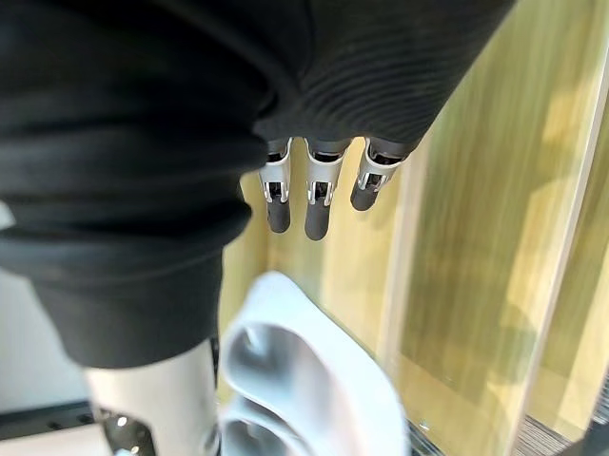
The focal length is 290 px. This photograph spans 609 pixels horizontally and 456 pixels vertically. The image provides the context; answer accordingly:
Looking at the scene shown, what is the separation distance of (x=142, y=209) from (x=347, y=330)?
162mm

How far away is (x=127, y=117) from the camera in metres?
0.038

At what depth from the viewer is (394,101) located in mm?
62

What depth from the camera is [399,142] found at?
79 mm

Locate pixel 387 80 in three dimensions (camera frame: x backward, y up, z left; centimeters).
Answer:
(-5.5, 3.1, -1.8)

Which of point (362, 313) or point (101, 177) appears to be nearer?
point (101, 177)

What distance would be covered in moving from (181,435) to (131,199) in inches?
2.07

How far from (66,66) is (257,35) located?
0.024 m

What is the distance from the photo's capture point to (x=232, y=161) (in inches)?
1.97

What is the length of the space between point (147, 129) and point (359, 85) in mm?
40

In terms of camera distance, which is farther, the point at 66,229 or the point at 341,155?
the point at 341,155

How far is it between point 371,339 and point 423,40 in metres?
0.156

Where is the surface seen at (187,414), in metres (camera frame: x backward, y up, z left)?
(-0.063, -0.039, 0.024)

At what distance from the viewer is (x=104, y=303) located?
0.159 ft

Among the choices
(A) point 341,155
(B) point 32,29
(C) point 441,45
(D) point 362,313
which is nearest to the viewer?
(B) point 32,29

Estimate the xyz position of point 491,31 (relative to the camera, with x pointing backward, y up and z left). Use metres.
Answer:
(-0.050, 0.037, -0.034)

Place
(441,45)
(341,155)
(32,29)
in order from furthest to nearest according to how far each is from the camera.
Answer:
1. (341,155)
2. (441,45)
3. (32,29)

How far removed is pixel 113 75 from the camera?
0.112 feet

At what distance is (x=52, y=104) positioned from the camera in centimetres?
3.4

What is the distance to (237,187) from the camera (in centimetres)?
6.1

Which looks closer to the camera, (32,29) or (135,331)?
(32,29)

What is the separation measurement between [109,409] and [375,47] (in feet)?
0.273

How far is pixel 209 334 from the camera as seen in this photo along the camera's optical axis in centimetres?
6.4
